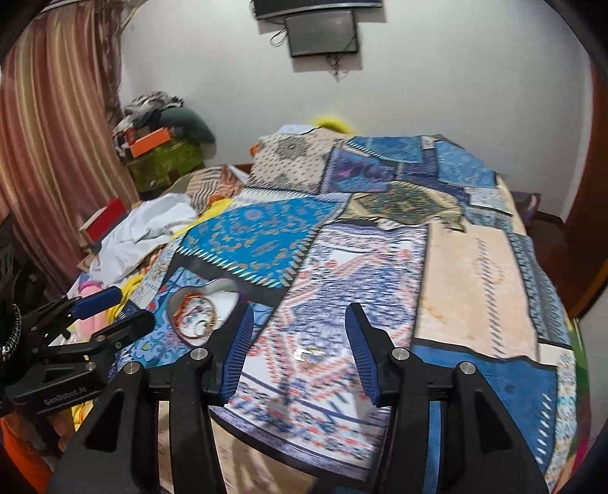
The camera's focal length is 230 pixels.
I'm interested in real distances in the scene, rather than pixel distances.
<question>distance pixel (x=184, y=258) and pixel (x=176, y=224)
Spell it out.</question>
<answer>Forty-six centimetres</answer>
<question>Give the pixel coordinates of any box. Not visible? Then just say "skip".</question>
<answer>(x=228, y=283)</answer>
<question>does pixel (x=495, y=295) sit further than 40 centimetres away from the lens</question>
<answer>No</answer>
